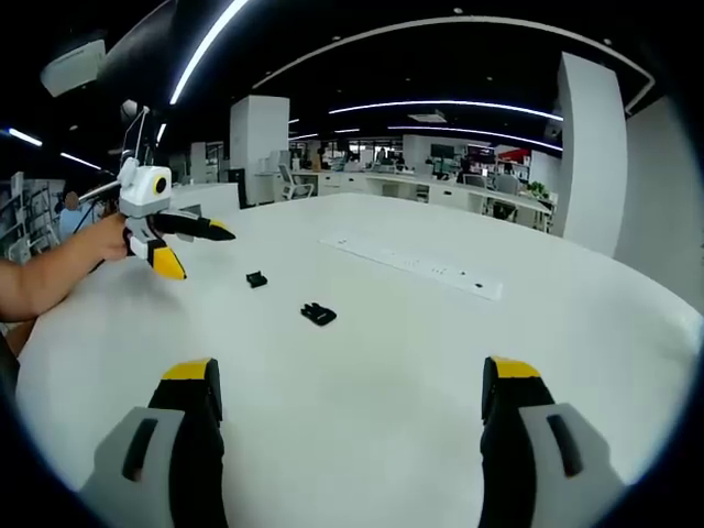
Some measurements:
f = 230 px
camera to point 393,281 distance pls
1: 10.9 inches 2: 23.3 inches
Answer:
1
Point 438,265 and point 465,428: which one is nearer to the camera?
1: point 438,265 2: point 465,428
Answer:
2
Between point 521,337 and point 288,409, which is nearer the lens?
1: point 288,409 2: point 521,337
Answer:
1
What's the length of the vector from point 288,409 to point 393,281?
1: 13.7 inches 2: 7.6 inches 3: 24.9 inches
Answer:
2
